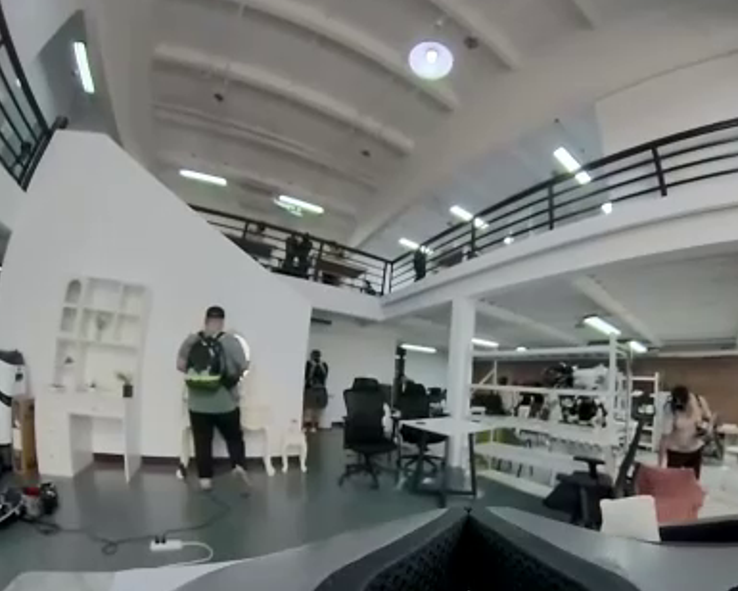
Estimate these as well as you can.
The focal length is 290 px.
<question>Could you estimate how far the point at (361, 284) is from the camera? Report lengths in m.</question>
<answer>6.21</answer>
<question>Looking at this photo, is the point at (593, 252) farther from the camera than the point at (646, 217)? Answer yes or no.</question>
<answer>yes</answer>
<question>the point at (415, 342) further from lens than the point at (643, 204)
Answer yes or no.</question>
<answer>yes</answer>
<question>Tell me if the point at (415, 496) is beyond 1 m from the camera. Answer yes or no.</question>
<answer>yes</answer>
